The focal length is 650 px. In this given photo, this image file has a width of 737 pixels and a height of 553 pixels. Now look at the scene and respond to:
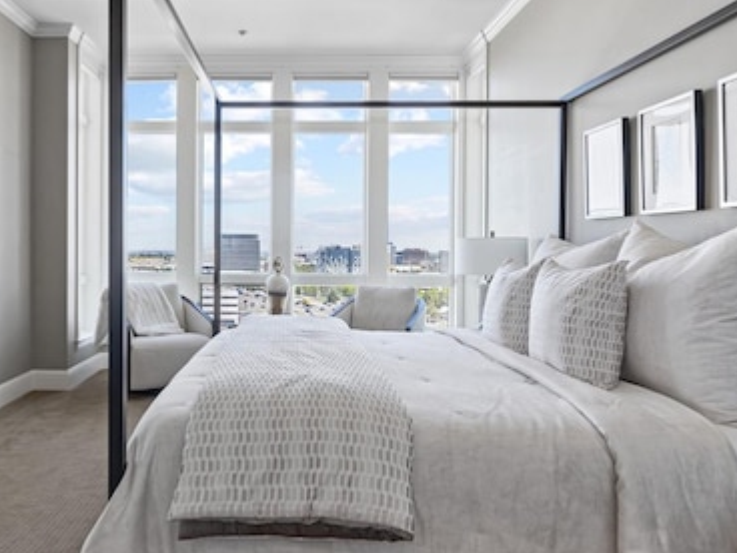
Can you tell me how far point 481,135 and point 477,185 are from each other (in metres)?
0.43

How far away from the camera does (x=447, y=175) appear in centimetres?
629

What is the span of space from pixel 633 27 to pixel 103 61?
15.3 feet

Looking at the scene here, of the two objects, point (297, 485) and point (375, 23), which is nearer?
point (297, 485)

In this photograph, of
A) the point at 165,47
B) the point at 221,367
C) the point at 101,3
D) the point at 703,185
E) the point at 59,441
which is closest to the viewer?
the point at 221,367

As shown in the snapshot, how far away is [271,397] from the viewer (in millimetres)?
1808

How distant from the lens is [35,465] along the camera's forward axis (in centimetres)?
327

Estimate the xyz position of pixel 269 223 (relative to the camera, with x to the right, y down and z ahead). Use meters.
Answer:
(-0.96, -0.51, 6.19)

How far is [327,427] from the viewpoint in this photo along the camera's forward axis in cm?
176

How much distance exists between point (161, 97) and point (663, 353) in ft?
17.1

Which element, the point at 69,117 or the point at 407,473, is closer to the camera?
the point at 407,473

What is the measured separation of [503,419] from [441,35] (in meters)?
4.37

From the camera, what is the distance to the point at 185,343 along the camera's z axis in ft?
15.6

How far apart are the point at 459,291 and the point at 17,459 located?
3934 millimetres

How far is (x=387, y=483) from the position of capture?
171 centimetres

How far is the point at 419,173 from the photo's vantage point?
6260 millimetres

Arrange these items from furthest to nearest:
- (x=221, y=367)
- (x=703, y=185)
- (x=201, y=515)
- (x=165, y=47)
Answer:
(x=165, y=47) > (x=703, y=185) > (x=221, y=367) > (x=201, y=515)

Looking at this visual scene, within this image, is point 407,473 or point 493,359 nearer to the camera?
point 407,473

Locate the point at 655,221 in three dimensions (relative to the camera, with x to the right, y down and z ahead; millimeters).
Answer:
(1217, -247, 3032)

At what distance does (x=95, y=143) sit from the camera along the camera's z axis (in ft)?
18.5

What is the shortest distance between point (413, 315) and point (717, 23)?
3.09m

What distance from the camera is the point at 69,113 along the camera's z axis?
498 cm

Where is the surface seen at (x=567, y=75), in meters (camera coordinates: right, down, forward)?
(1.13, -1.17, 3.92)
